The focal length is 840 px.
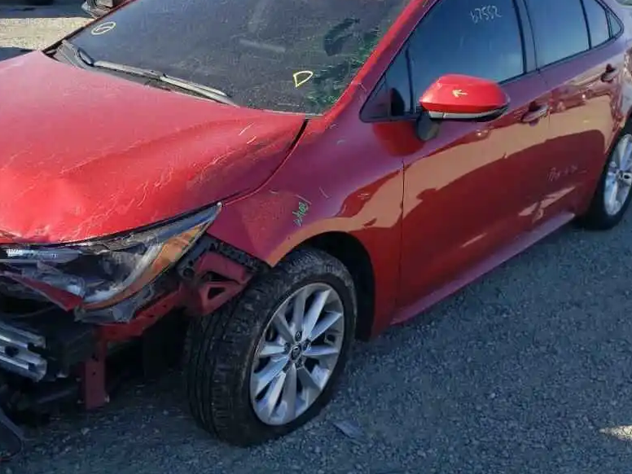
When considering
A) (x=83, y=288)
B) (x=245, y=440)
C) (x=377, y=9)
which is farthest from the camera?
(x=377, y=9)

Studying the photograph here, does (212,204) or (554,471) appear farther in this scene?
(554,471)

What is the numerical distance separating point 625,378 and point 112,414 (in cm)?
222

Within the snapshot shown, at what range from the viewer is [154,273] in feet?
8.20

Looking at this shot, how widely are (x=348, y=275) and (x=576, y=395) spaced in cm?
121

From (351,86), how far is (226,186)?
784mm

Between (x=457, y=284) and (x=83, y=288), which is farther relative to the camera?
(x=457, y=284)

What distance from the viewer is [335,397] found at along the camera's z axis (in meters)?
3.41

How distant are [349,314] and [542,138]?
5.18ft

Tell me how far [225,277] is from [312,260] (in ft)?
1.27

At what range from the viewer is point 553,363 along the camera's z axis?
389cm

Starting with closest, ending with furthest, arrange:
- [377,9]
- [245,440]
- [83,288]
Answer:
[83,288] < [245,440] < [377,9]

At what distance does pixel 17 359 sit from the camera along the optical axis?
2469 millimetres

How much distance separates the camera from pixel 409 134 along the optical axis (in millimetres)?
3308

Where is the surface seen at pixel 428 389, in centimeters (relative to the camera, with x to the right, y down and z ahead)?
(46, 63, 355)

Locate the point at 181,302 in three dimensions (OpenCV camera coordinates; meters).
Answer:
(-0.42, 0.20, 2.60)

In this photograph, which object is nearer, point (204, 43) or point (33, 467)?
point (33, 467)

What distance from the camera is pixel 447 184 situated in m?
3.53

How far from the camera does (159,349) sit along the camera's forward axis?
2782mm

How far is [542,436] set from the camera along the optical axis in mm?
3337

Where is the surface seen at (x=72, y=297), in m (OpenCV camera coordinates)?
(-0.72, 0.18, 2.44)

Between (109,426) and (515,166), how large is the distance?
218cm

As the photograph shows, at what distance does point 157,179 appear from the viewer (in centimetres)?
263
